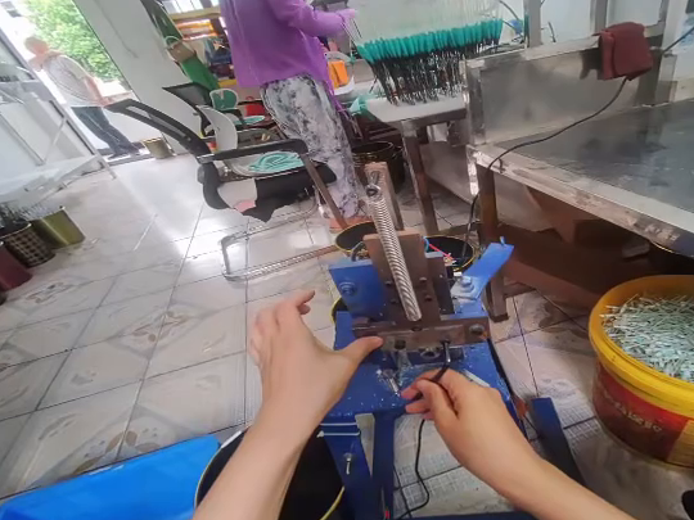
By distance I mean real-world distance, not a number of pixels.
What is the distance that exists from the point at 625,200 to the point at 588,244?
0.775 metres

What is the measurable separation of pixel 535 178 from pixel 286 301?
45.6 centimetres

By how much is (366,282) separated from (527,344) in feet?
2.845

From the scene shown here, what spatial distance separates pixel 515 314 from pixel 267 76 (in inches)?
54.87

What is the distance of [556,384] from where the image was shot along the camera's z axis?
0.934 m

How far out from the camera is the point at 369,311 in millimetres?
394

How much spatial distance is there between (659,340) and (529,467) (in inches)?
19.24

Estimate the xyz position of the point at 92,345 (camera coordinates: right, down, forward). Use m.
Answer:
(-0.953, 0.422, 1.723)

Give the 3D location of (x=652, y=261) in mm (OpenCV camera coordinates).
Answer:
(864, 8, 1063)

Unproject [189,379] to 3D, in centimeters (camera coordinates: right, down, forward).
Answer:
(-46.4, 47.6, 134.4)

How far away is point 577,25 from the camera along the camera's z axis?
3.524ft

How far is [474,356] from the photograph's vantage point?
49.1cm

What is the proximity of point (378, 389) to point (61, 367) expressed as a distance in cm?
157.7

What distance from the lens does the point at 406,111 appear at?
1.127 meters

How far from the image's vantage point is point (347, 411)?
480 mm

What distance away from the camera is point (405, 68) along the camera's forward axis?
122.4 centimetres

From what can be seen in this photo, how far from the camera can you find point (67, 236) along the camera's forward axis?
3055 millimetres

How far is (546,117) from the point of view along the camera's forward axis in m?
0.769
